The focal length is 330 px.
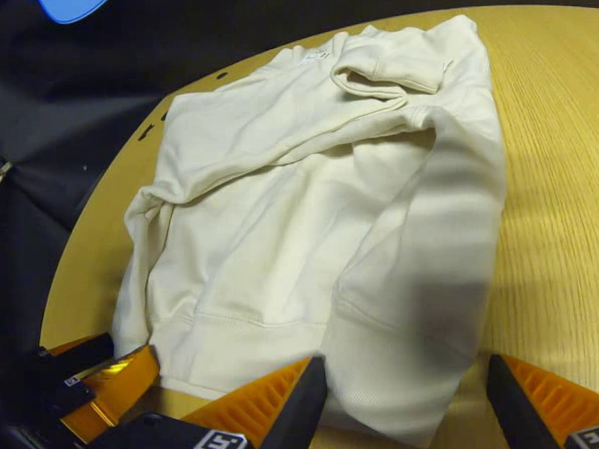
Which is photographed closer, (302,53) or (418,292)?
(418,292)

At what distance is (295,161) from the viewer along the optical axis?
269 mm

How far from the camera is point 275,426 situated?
0.091m

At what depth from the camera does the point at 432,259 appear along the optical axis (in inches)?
5.33

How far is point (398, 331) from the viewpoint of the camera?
0.130 m

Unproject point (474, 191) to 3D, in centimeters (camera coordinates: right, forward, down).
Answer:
(8.5, 14.0, -1.9)

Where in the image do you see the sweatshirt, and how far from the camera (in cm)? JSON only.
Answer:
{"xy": [284, 198], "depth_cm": 23.4}

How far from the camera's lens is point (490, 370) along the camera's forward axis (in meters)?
0.114

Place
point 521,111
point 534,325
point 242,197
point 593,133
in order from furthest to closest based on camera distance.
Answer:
point 242,197, point 521,111, point 593,133, point 534,325

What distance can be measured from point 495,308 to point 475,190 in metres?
0.071

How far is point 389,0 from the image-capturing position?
390 millimetres

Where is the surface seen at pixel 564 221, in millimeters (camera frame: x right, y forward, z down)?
(150, 139, -2)

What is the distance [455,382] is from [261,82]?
0.441 meters

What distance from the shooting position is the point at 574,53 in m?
0.205

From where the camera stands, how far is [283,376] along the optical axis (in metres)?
0.132

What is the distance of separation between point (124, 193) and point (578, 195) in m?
0.559

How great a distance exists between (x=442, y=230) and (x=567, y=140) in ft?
0.469

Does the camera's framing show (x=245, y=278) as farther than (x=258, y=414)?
Yes
